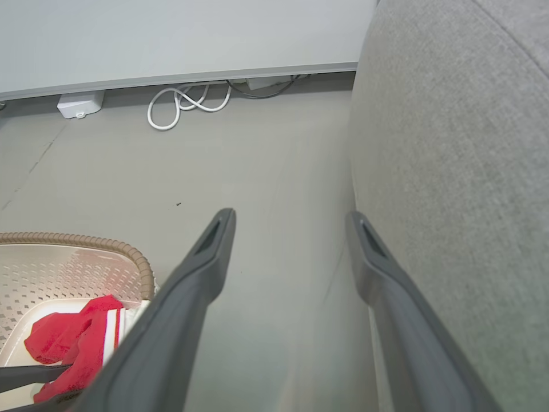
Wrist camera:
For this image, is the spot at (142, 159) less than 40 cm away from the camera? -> No
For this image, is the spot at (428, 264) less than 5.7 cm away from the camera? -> No
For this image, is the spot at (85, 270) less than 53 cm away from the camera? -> Yes
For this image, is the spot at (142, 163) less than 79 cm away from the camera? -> Yes
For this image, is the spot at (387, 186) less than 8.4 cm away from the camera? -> No
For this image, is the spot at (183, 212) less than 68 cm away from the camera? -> Yes
